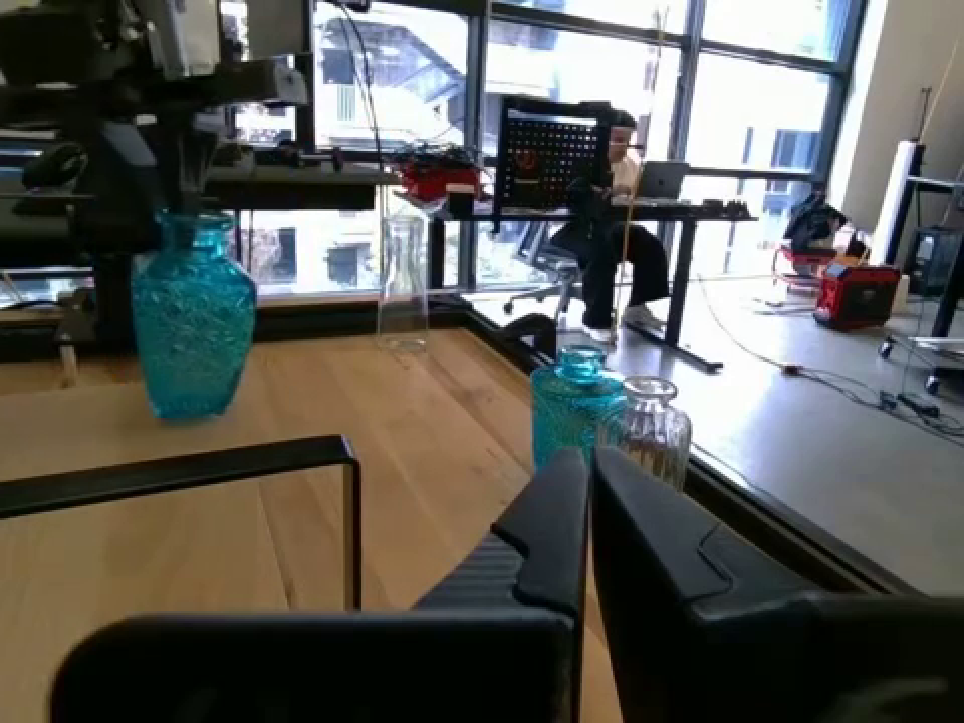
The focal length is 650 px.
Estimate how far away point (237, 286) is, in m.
0.428
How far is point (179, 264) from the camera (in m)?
0.403
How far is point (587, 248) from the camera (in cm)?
354.7
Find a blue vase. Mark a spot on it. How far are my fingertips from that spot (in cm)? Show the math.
Where the fingertips would meet: at (589, 475), depth ~ 10.9 cm
Blue vase: at (189, 288), depth ~ 40.2 cm
Forward = object depth - fingertip depth = 40.2 - 10.9 = 29.3 cm
Right of the fingertips ~ -21.9 cm
Down from the fingertips ~ -6.6 cm
Total distance = sqrt(forward**2 + right**2 + down**2) = sqrt(29.3**2 + (-21.9)**2 + (-6.6)**2) = 37.2 cm
